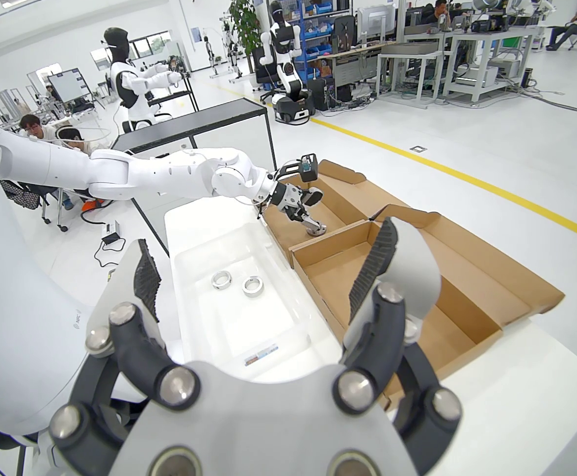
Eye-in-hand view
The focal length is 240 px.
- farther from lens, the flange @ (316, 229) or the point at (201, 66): the point at (201, 66)
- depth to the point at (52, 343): 0.31 m
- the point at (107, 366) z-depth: 0.07 m
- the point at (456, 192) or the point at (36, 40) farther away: the point at (36, 40)
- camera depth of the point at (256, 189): 0.54 m
